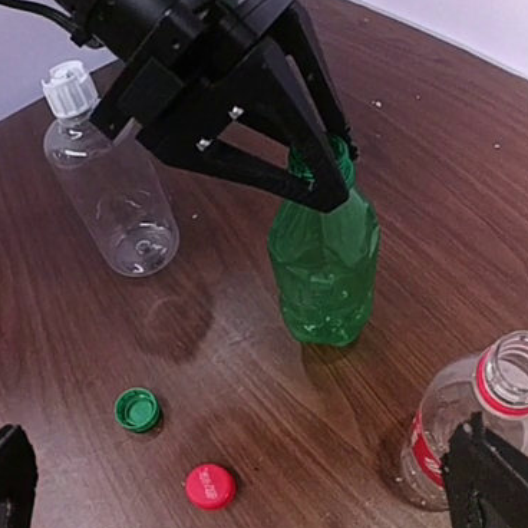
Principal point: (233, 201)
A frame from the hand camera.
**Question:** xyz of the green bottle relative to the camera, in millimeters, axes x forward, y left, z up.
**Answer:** (243, -46, -26)

